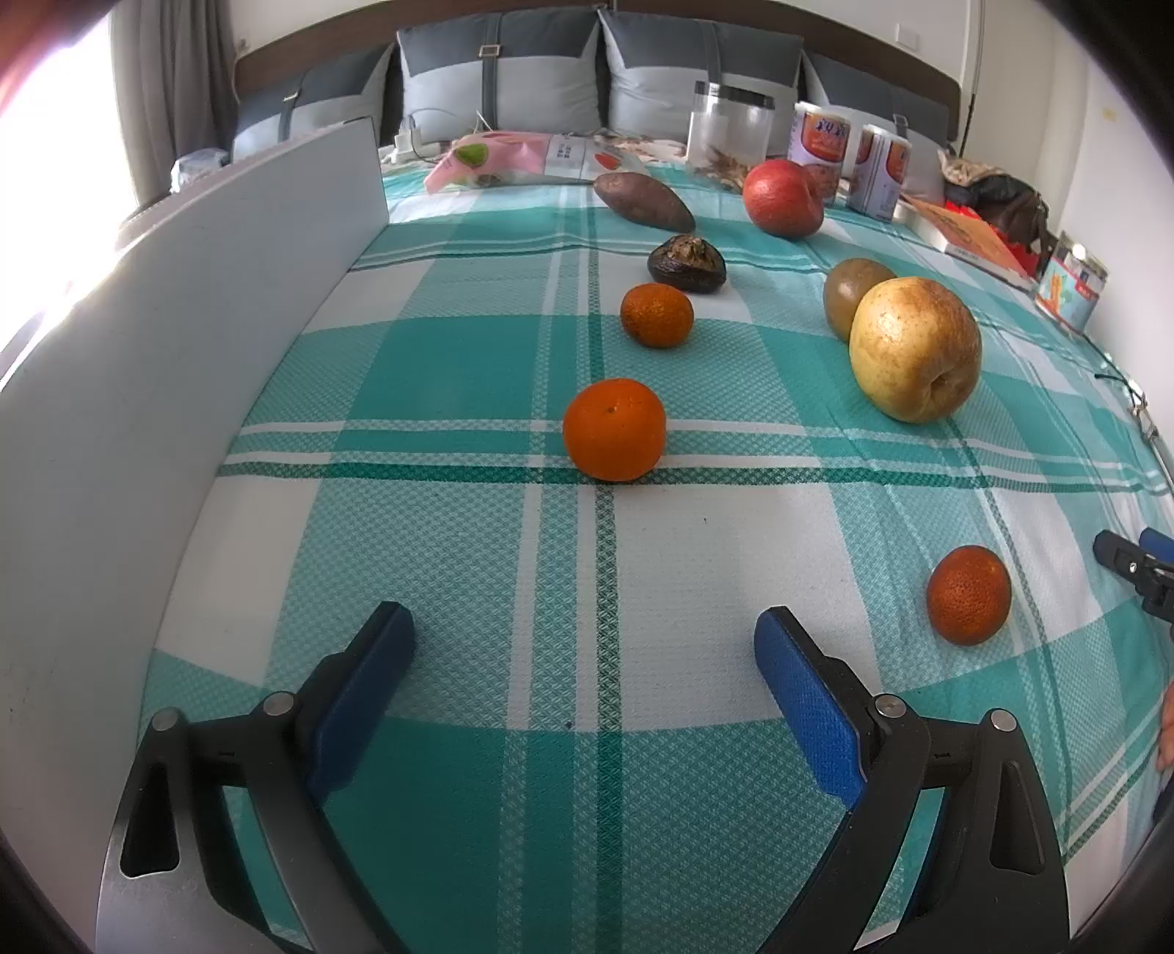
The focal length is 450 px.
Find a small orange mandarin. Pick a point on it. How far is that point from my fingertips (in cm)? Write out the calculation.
Where the fingertips would meet: at (580, 603), depth ≈ 13.1 cm
Small orange mandarin: at (613, 425), depth ≈ 13.2 cm
Ahead = object depth - fingertip depth = 13.2 - 13.1 = 0.1 cm
Right of the fingertips ≈ 1.0 cm
Down from the fingertips ≈ -5.2 cm
Total distance = √(ahead² + right² + down²) = √(0.1² + 1.0² + (-5.2)²) = 5.3 cm
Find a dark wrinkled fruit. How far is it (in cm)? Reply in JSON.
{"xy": [687, 263], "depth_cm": 20.9}
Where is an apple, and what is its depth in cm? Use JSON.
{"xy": [915, 346], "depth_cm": 13.1}
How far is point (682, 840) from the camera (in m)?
0.081
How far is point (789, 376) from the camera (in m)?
0.181
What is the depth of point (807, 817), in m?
0.081
